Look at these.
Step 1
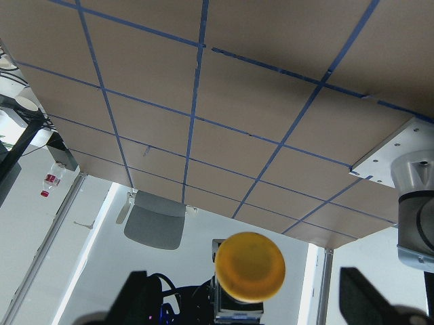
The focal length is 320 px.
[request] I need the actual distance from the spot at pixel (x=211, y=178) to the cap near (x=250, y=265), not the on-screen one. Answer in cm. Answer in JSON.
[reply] {"result_cm": 94.4}
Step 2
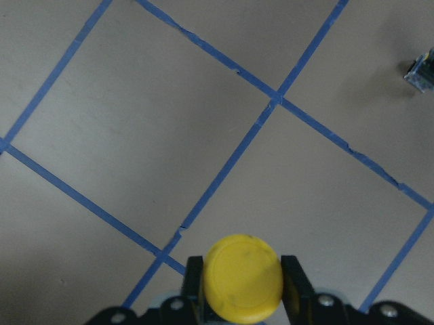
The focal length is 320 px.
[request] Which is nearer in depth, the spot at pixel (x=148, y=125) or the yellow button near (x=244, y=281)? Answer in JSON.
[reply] {"result": "yellow button near (x=244, y=281)"}
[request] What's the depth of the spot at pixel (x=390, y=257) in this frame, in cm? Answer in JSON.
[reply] {"result_cm": 38.9}
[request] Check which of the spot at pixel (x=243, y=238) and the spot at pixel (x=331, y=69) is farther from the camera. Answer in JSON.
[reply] {"result": "spot at pixel (x=331, y=69)"}
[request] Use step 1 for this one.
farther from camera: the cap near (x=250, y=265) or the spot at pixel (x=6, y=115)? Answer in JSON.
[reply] {"result": "spot at pixel (x=6, y=115)"}
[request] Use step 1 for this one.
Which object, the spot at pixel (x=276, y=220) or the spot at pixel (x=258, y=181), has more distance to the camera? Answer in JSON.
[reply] {"result": "spot at pixel (x=276, y=220)"}
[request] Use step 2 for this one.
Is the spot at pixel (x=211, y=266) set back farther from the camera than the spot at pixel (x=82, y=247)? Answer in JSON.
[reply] {"result": false}
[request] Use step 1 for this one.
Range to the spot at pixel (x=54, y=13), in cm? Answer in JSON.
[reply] {"result_cm": 62.2}
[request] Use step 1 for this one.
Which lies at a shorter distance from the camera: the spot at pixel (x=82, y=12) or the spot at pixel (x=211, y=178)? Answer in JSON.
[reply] {"result": "spot at pixel (x=82, y=12)"}
